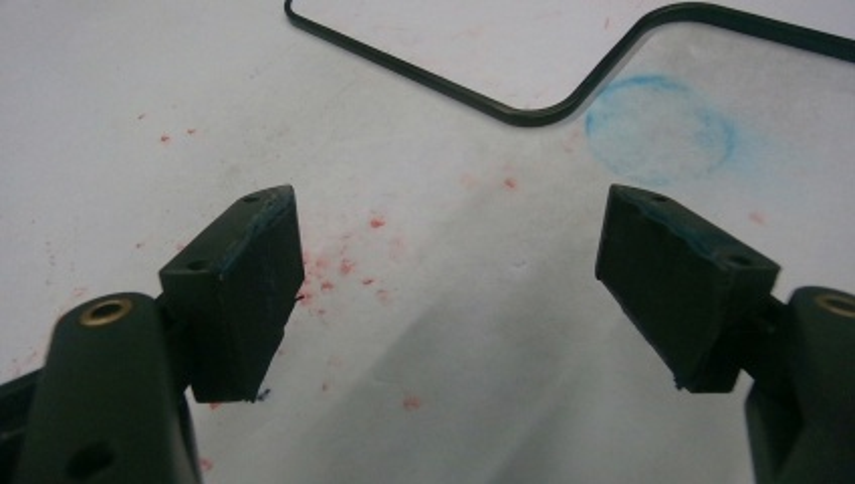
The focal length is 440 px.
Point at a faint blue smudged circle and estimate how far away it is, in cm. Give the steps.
Location: (660, 138)
Opposite edges: (605, 91), (705, 175)
Size in pixels = sqrt((705 - 605)^2 + (175 - 91)^2) = 131 px
Actual size ≈ 4.5 cm
Depth = focal length * actual size / size in pixels = 440 * 4.5 / 131 = 15.1 cm
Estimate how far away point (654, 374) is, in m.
0.108
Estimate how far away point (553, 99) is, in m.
0.155
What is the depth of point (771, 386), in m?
0.069
